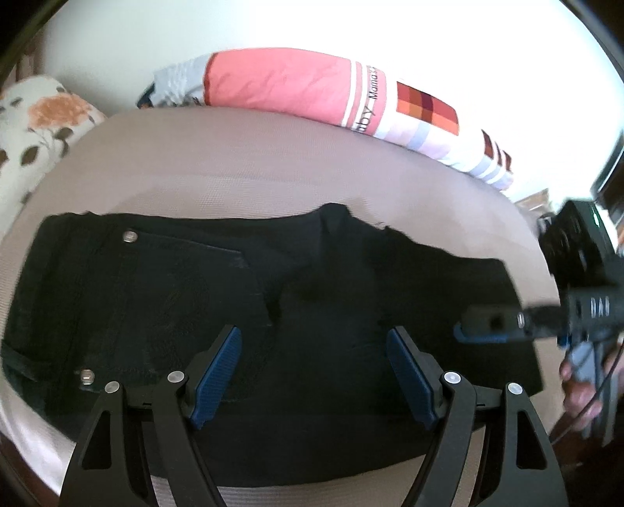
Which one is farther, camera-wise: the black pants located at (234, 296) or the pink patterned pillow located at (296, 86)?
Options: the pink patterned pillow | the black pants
the pink patterned pillow
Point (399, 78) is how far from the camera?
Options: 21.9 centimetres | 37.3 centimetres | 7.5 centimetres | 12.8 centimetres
37.3 centimetres
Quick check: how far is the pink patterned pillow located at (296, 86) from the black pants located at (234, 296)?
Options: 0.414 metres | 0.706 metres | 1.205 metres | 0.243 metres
0.414 metres
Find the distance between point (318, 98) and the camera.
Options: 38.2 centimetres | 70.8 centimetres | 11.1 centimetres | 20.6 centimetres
38.2 centimetres
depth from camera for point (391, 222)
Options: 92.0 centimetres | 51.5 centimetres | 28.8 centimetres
28.8 centimetres
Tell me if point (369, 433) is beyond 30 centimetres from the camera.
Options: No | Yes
No
